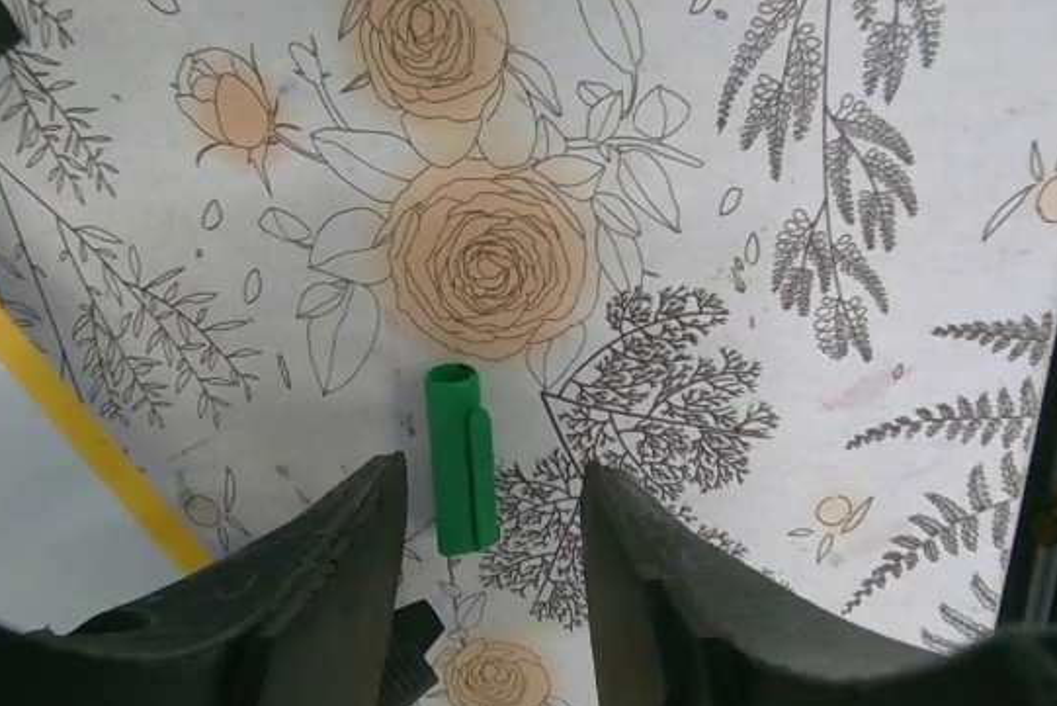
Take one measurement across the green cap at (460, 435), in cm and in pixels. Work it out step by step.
Real span ≈ 4.1 cm
Endpoints: (454, 363), (470, 552)
Apparent span = √((470 - 454)² + (552 - 363)²) = 190 px
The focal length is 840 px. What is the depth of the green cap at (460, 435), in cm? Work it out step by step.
Distance = focal length · real span / apparent span = 840 · 4.1 / 190 = 18.1 cm
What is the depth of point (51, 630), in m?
0.149
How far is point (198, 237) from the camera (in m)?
0.165
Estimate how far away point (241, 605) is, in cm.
8.3
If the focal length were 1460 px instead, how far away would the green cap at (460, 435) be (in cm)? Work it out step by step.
Distance = focal length · real span / apparent span = 1460 · 4.1 / 190 = 31.5 cm
